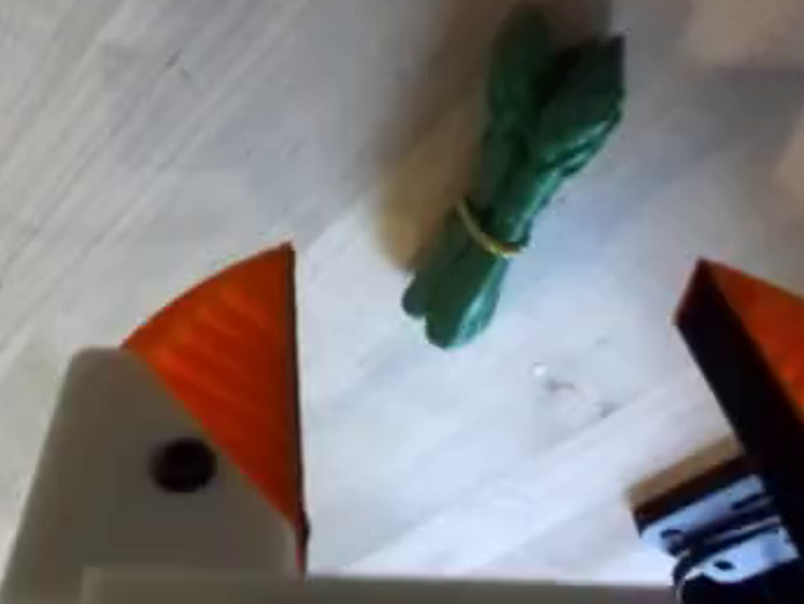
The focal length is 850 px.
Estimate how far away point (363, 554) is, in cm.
34.6
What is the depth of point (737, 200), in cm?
23.7
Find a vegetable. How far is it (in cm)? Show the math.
Position in the image: (517, 175)
Endpoints: (461, 345), (570, 48)
Span in pixels = √((570 - 461)² + (345 - 48)²) = 316 px
True span ≈ 7.9 cm
Distance = focal length · true span / span in pixels = 850 · 7.9 / 316 = 21.2 cm
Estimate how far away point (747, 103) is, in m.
0.219
